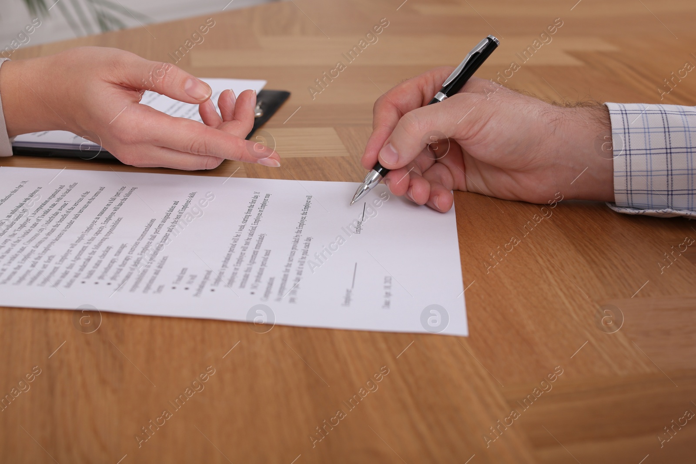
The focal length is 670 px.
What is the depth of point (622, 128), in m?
0.43
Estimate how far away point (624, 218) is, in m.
0.42
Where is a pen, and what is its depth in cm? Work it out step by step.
Pixel: (439, 97)
Edge pixels: (351, 204), (493, 37)
Apparent span = √((493 - 351)² + (204 - 37)²) = 219 px
Real span ≈ 14.2 cm
Depth = focal length · real span / apparent span = 670 · 14.2 / 219 = 43.4 cm
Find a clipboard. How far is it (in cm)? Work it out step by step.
Pixel: (260, 118)
Edge pixels: (14, 154), (289, 95)
Apparent span = √((289 - 14)² + (154 - 95)²) = 281 px
Real span ≈ 22.8 cm
Depth = focal length · real span / apparent span = 670 · 22.8 / 281 = 54.4 cm
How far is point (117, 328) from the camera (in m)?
0.33
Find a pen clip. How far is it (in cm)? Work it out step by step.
Pixel: (466, 61)
Edge pixels: (443, 86), (487, 38)
Apparent span = √((487 - 443)² + (86 - 38)²) = 65 px
Real span ≈ 4.3 cm
Depth = focal length · real span / apparent span = 670 · 4.3 / 65 = 44.3 cm
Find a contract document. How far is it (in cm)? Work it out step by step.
Pixel: (149, 101)
Edge pixels: (14, 145), (264, 82)
Apparent span = √((264 - 14)² + (145 - 82)²) = 258 px
Real span ≈ 20.4 cm
Depth = focal length · real span / apparent span = 670 · 20.4 / 258 = 53.0 cm
